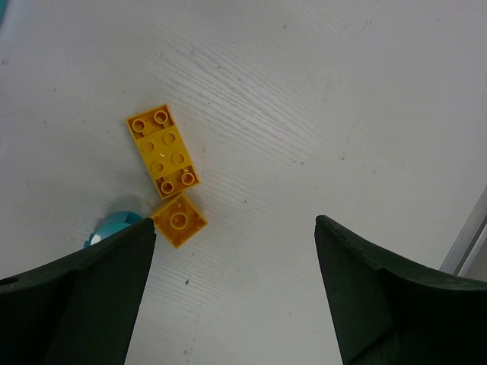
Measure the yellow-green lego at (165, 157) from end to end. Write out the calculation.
Physical size ≈ 6.2 cm
Endpoints: (146, 111), (180, 191)
Apparent size = sqrt((180 - 146)^2 + (191 - 111)^2) = 87 px
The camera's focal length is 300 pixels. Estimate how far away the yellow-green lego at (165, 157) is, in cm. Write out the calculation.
Depth = focal length * physical size / apparent size = 300 * 6.2 / 87 = 21.4 cm
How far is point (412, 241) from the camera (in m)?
0.31
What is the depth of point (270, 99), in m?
0.25
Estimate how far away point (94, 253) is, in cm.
9.7
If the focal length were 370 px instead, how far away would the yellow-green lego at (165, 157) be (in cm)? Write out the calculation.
Depth = focal length * physical size / apparent size = 370 * 6.2 / 87 = 26.4 cm
